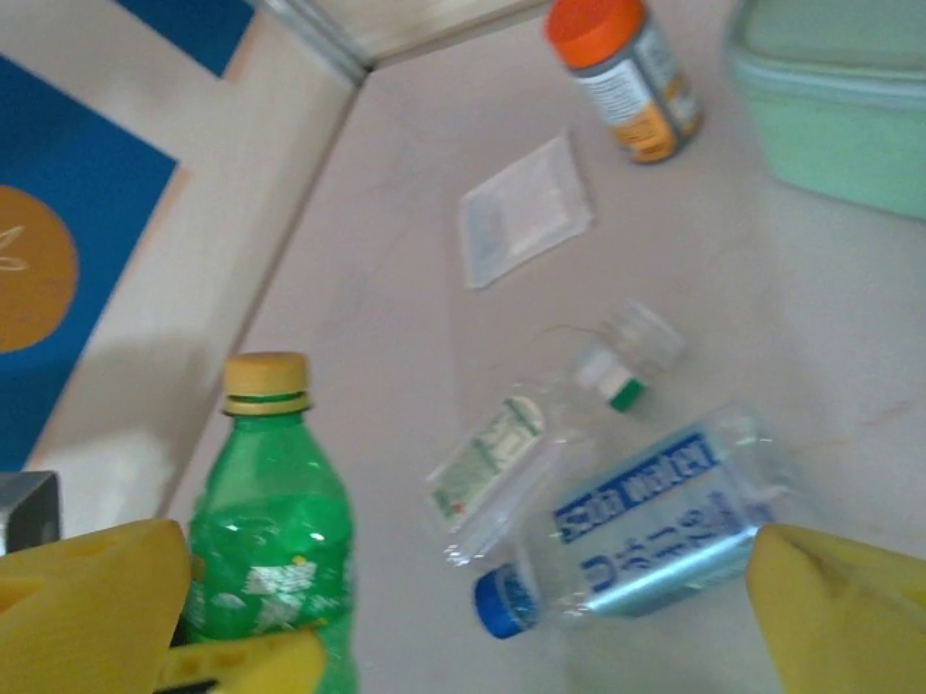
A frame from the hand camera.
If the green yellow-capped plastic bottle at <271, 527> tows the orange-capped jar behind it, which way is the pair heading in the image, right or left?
left
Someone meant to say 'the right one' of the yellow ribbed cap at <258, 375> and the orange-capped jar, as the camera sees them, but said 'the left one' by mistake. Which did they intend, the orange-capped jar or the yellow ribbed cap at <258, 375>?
the orange-capped jar
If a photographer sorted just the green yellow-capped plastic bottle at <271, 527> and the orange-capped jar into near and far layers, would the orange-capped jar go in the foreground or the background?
the background
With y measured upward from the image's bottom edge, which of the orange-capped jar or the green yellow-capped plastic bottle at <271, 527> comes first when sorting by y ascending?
the green yellow-capped plastic bottle
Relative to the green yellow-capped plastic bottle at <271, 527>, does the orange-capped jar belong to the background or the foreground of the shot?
the background
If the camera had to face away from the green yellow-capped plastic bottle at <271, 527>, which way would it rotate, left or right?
right
